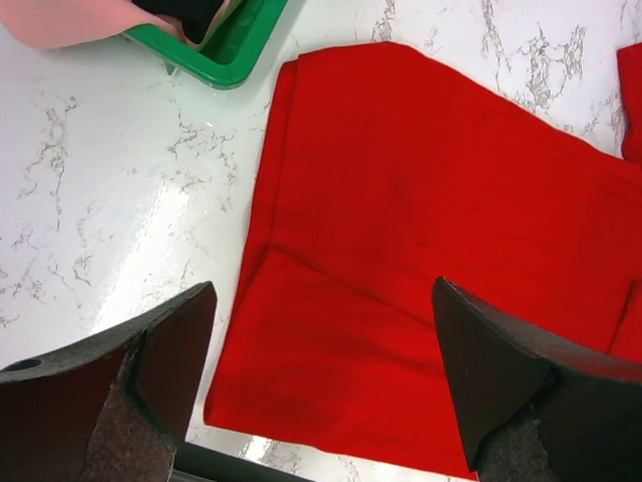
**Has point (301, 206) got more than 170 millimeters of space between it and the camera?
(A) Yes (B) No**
(A)

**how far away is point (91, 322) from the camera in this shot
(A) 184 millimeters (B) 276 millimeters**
(B)

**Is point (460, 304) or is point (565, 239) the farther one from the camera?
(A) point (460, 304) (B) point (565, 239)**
(B)

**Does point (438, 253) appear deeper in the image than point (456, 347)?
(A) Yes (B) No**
(A)

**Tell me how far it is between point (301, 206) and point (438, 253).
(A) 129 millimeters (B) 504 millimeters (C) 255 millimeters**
(A)

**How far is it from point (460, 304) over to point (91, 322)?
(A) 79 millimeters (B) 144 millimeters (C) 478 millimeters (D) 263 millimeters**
(D)

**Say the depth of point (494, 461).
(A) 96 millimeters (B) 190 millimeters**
(A)

